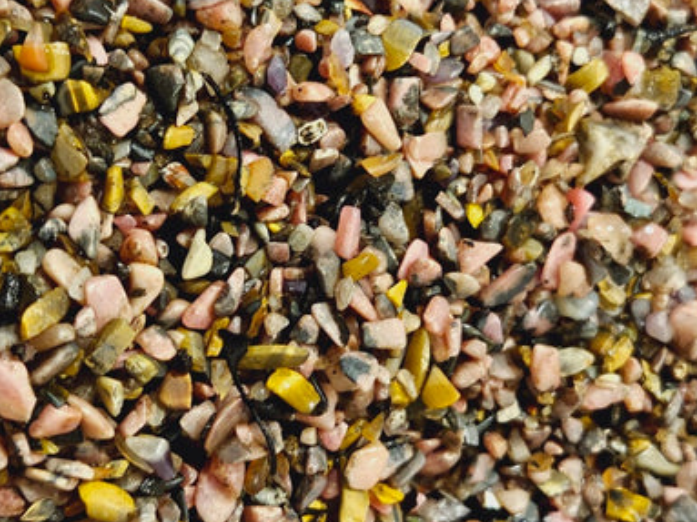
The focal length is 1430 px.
Width-wise, the angular stone fragment seen at column 610, row 146 comes in at 9 millimetres.
The camera sees the pink pebble seen at column 219, row 491 at a depth of 186 millimetres.
Along the camera's viewing axis, the yellow stone chip seen at column 106, row 502 is 179 millimetres out.
